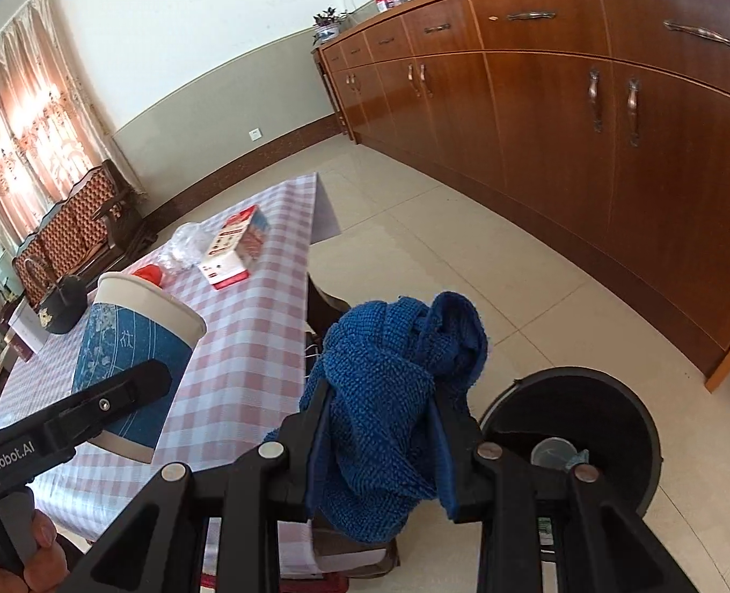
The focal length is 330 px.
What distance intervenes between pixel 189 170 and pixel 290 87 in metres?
1.066

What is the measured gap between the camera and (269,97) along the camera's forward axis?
221.2 cm

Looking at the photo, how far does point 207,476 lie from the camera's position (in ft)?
0.228

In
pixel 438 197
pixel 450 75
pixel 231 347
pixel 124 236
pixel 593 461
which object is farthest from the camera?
pixel 124 236

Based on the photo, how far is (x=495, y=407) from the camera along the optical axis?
0.362 meters

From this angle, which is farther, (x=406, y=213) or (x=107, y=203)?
(x=107, y=203)

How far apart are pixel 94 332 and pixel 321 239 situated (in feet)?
1.678

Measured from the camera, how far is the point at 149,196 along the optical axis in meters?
2.303

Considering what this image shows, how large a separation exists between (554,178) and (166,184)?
2776 mm

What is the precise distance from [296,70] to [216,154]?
0.945 meters

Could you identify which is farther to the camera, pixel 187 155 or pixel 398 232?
pixel 187 155

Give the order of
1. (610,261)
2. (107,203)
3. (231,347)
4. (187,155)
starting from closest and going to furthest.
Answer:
(231,347)
(610,261)
(107,203)
(187,155)

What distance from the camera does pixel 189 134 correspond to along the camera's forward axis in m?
2.147

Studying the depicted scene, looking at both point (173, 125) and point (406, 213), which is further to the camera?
point (173, 125)

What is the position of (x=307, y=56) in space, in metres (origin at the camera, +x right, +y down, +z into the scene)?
(-0.470, -1.900, 2.081)

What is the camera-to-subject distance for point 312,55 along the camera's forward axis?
2.079m

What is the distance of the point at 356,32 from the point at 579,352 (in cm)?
153.0

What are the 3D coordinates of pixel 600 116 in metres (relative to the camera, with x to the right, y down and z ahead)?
(0.454, -0.357, 0.448)

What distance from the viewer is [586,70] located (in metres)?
0.408

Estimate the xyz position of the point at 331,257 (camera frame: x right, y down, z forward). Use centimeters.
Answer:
(-12.0, -14.0, 118.7)

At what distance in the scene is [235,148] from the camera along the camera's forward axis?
2.377m

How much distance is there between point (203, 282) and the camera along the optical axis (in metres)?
0.369

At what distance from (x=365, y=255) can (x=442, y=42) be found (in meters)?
0.756
